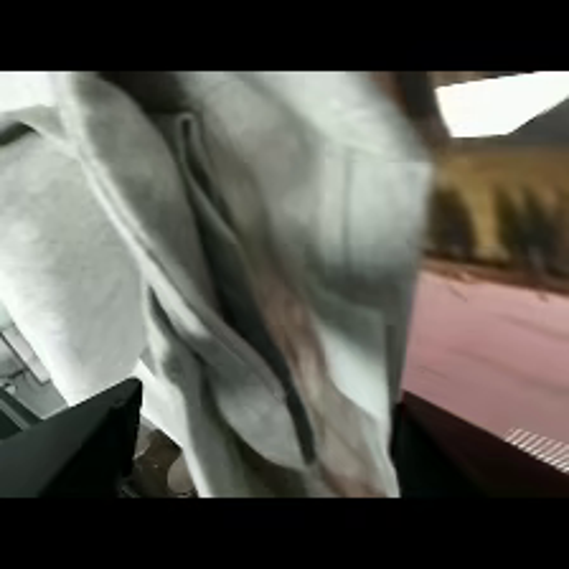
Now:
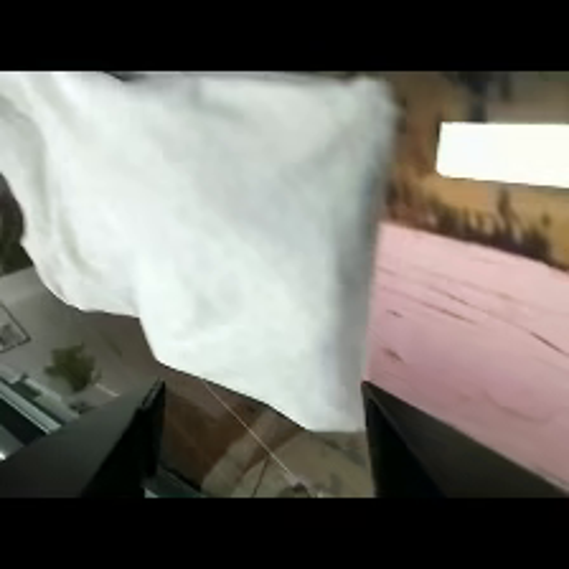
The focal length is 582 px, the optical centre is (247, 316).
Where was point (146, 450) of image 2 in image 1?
on the gripper
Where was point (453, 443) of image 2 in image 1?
on the gripper
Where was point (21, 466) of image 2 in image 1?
on the gripper
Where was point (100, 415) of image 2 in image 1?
on the gripper
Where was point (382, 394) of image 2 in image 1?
on the gripper
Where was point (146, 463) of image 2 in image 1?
on the gripper
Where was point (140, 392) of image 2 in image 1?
on the gripper
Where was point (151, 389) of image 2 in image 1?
on the gripper
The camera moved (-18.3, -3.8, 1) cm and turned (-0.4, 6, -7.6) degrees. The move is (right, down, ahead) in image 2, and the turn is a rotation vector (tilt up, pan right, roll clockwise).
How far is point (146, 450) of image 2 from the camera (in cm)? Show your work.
Match in image 1: it moves with the camera, so can't triangulate
Depth: about 15.0 cm
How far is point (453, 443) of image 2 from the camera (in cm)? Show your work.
Match in image 1: it moves with the camera, so can't triangulate
Depth: about 12.1 cm
